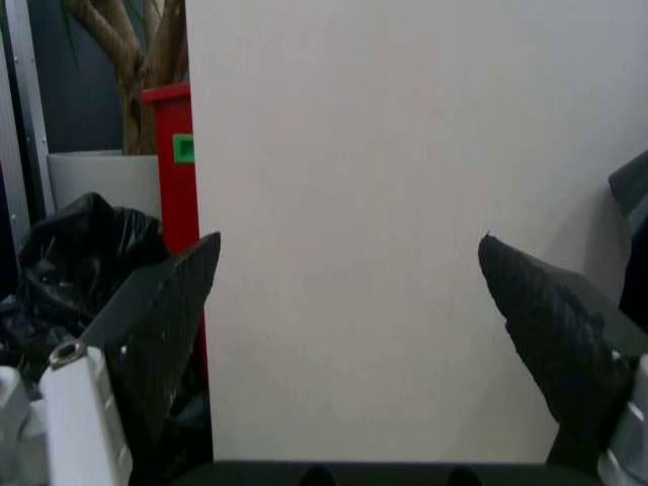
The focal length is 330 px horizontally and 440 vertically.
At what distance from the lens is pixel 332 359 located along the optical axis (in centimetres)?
44.3

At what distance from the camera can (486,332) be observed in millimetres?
395

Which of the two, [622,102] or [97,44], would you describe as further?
[97,44]

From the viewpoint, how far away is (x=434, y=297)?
401 millimetres

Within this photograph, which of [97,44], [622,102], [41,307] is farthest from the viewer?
[97,44]

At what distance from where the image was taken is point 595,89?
0.336 m

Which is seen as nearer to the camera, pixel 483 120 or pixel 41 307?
pixel 483 120

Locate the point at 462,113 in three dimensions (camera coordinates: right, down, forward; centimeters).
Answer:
(15.7, -11.0, 36.4)

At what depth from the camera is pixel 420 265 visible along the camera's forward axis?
0.399 m

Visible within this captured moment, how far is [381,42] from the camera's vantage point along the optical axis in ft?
1.210

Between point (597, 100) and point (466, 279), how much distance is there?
191mm

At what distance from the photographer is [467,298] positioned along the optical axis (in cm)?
39.4

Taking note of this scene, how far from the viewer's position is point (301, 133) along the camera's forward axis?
40.3 cm

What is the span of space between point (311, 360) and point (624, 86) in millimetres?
420

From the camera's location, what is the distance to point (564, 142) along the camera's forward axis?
348 millimetres

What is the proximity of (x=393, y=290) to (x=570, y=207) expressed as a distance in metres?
0.205

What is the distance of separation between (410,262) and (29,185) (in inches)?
32.46

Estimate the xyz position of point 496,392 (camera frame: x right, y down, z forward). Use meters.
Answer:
(0.217, 0.137, 0.403)

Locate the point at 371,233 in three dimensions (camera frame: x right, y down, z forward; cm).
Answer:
(6.1, -1.1, 40.6)

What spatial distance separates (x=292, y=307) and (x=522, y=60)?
0.344 m

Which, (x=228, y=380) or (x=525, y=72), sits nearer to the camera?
(x=525, y=72)

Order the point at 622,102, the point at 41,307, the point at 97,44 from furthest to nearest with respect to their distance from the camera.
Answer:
the point at 97,44
the point at 41,307
the point at 622,102

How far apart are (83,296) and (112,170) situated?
251 millimetres
